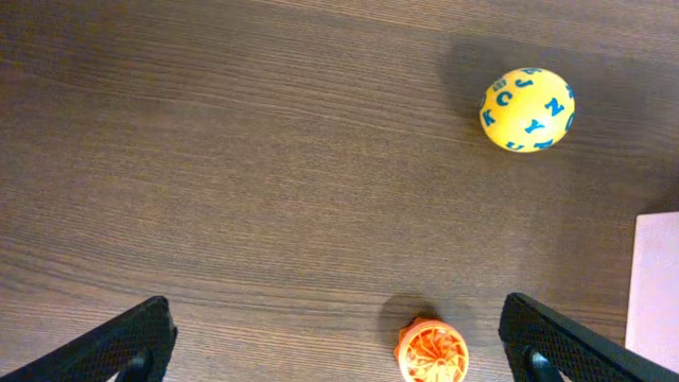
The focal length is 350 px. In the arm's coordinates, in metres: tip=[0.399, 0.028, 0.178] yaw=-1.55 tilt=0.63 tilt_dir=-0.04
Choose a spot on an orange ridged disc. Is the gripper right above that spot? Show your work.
Orange ridged disc: pixel (432, 351)
Going straight down, the gripper lands at: (328, 273)
Offset right in the image ~ 0.075 m
Offset up in the image ~ -0.054 m
Image right, in the arm's axes = (cos(yaw), sin(yaw)) = (cos(-1.55), sin(-1.55)) = (0.021, -1.000)
Image up, in the arm's axes = (-sin(yaw), cos(yaw)) = (1.000, 0.021)
Move = offset right * image right + offset up * image up = 0.075 * (0.021, -1.000) + (-0.054) * (1.000, 0.021) = (-0.052, -0.076) m
Target = tip + move = (0.399, 0.028) + (-0.052, -0.076) = (0.347, -0.048) m
Length of the move = sqrt((-0.052)**2 + (-0.076)**2) = 0.092 m
Lined up (within 0.02 m)? 0.092 >= 0.02, so no
